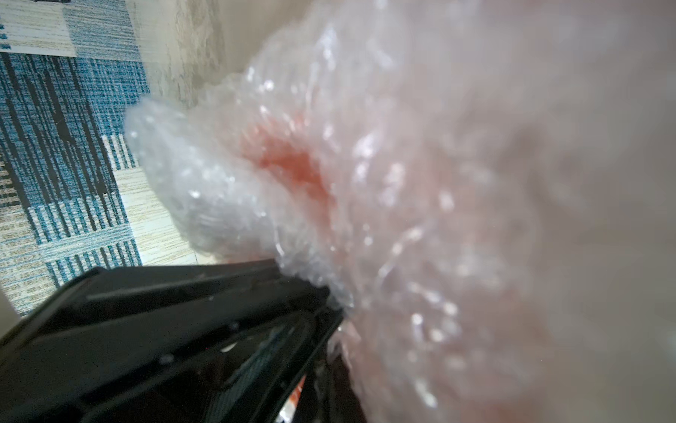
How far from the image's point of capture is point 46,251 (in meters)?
0.471

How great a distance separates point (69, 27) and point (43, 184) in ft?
0.961

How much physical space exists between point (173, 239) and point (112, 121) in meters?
0.272

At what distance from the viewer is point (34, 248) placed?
1.506 ft

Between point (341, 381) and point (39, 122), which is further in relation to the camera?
point (39, 122)

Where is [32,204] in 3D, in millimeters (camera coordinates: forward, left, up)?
(453, 585, 12)

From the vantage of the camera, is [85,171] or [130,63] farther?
[130,63]

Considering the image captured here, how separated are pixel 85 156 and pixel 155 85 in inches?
8.86

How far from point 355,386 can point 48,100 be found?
722 mm

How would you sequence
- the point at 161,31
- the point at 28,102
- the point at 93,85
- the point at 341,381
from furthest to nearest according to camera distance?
1. the point at 93,85
2. the point at 28,102
3. the point at 161,31
4. the point at 341,381

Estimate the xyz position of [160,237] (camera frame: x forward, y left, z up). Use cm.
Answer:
(59.5, 43.4, -5.9)

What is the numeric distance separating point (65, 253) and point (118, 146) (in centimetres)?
23.0

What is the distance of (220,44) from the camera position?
0.209m

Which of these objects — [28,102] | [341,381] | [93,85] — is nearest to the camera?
[341,381]

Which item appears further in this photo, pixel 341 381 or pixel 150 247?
pixel 150 247

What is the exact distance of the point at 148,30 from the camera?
0.387 meters

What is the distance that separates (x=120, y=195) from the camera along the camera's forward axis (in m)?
0.539

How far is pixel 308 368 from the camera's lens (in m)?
0.083

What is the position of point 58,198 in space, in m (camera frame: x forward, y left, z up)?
(0.476, 0.558, 0.024)

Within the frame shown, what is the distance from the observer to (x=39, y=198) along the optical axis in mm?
459

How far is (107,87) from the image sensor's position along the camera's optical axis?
51.5 cm

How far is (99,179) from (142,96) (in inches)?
7.67

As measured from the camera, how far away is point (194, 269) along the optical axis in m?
0.082
